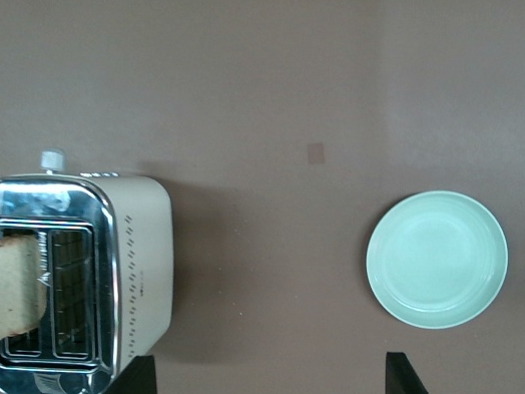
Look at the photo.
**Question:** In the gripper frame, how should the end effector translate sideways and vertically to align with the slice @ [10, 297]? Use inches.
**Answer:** Aligning the claw with the slice @ [10, 297] in the gripper's frame takes 11.1 inches to the left and 1.6 inches down.

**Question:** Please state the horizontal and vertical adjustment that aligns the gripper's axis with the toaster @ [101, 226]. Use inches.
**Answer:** The sideways and vertical offset from the gripper's axis to the toaster @ [101, 226] is 7.5 inches to the left and 1.2 inches up.

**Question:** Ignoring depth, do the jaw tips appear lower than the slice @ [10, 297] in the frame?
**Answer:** Yes.

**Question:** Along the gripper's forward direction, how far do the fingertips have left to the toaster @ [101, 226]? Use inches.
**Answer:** Along the gripper's pointing direction, the toaster @ [101, 226] lies ahead of the fingertips by 9.2 inches.

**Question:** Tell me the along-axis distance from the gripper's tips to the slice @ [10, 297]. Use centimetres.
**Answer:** Only counting the approach direction, the slice @ [10, 297] is forward of the fingertip plane by 22.5 centimetres.

